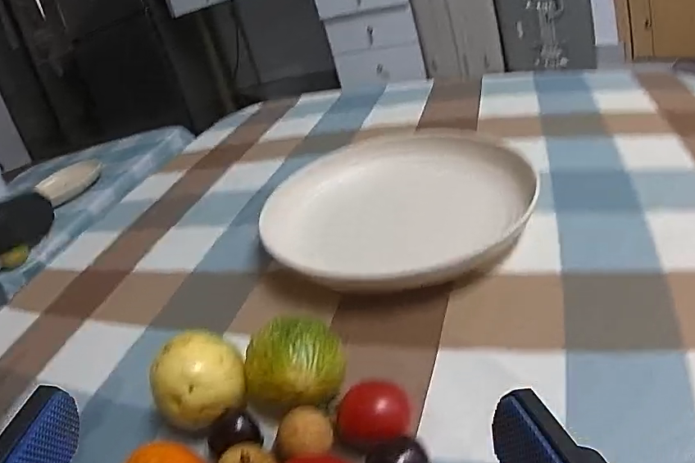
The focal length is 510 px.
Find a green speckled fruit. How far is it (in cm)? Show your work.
Pixel: (296, 356)
Edges: (245, 362), (345, 362)
Apparent size = 345 - 245 = 100 px
True size ≈ 4.5 cm
Depth = focal length × true size / apparent size = 510 × 4.5 / 100 = 22.9 cm
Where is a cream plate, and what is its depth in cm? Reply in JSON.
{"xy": [424, 208], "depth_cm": 35.3}
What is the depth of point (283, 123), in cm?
63.1
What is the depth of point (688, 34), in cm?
154.1
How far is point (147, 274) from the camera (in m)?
0.40
